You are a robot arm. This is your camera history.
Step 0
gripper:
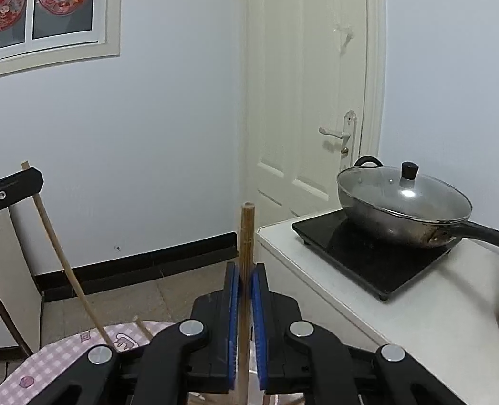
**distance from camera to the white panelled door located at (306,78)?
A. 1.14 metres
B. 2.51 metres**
A

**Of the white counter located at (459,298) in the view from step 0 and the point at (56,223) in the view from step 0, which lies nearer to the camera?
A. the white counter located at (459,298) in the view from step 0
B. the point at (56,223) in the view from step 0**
A

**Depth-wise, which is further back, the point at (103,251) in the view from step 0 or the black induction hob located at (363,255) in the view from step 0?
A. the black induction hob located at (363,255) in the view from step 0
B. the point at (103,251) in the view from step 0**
B

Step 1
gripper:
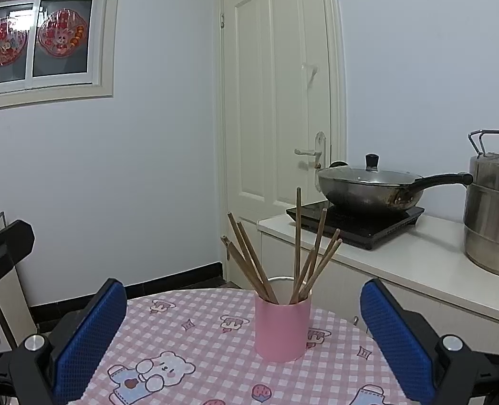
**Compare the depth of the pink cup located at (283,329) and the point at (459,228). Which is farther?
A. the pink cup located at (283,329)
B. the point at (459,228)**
B

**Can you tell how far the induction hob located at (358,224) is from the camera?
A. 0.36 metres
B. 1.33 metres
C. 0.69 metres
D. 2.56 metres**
C

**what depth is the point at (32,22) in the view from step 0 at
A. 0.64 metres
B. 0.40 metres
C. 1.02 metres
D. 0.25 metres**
C

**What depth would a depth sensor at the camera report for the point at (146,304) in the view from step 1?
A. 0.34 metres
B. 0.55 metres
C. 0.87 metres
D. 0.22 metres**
B

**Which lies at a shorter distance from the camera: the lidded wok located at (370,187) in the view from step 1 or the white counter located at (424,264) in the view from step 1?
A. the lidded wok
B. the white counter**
B

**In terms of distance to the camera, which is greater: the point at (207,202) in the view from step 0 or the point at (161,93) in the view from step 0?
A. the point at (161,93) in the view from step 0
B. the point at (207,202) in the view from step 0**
B

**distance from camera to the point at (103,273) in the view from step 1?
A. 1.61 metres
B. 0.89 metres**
A

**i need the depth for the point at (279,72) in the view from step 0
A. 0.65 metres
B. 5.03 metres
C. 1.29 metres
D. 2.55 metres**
C

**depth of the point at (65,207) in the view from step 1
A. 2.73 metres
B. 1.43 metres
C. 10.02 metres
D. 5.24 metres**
B

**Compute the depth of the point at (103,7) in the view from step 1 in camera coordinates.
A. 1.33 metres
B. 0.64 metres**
A

